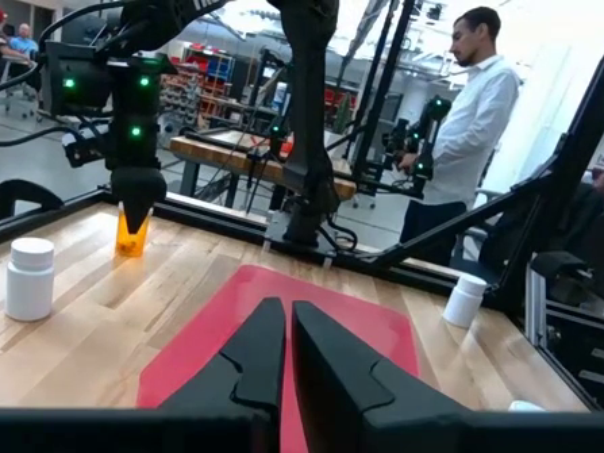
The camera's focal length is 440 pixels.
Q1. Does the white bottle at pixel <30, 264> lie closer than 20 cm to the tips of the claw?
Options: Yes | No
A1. No

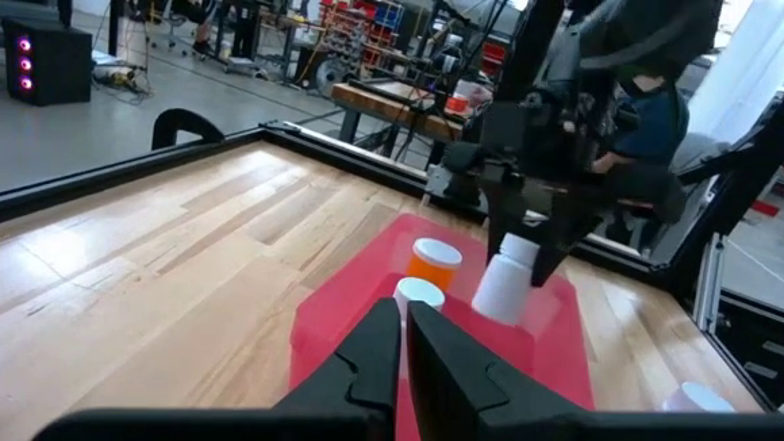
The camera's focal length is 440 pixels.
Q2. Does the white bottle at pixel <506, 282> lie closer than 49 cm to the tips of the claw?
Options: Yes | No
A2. Yes

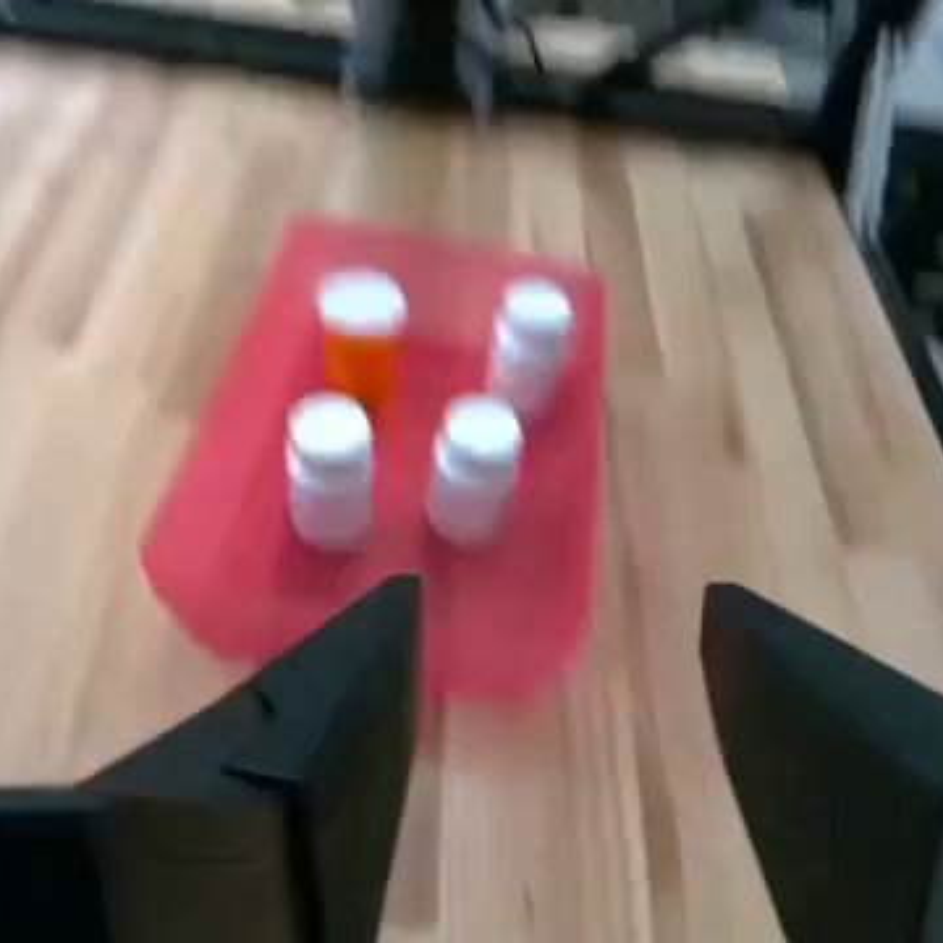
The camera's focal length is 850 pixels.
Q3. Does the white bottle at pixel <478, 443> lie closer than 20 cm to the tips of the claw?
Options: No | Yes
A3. No

